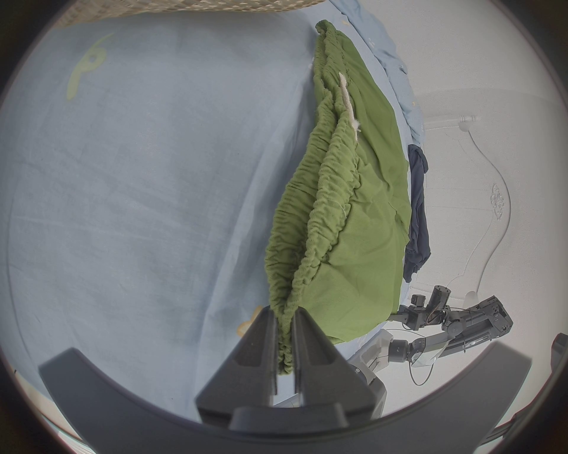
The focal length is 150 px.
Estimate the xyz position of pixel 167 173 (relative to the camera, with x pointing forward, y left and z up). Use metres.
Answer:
(0.061, 0.056, 0.026)

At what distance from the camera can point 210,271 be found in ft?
0.259

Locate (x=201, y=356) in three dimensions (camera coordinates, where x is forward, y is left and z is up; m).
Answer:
(0.074, 0.054, -0.085)

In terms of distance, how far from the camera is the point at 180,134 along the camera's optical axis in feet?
0.203

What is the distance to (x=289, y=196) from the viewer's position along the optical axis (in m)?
0.085

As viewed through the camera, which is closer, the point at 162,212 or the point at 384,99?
the point at 162,212

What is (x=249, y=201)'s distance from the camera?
9.1cm

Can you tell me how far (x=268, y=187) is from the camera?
9.8cm

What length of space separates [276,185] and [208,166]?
0.045 m

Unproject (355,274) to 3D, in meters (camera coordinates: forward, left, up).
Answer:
(0.107, -0.054, -0.035)

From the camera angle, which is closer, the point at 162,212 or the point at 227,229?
the point at 162,212

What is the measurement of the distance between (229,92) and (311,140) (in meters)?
0.060

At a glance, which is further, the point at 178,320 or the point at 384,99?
the point at 384,99

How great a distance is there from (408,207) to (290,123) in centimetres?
30.0

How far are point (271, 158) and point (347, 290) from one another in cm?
10.9

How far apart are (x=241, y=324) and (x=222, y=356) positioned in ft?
0.099

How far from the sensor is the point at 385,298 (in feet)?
0.466

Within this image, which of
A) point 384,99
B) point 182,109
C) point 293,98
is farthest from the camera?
point 384,99

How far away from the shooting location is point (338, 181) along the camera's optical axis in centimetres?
8.1

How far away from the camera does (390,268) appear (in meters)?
0.130

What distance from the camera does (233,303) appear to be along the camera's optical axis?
8.9 centimetres

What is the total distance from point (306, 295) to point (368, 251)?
0.054 m

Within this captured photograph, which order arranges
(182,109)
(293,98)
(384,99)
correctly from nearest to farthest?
(182,109)
(293,98)
(384,99)
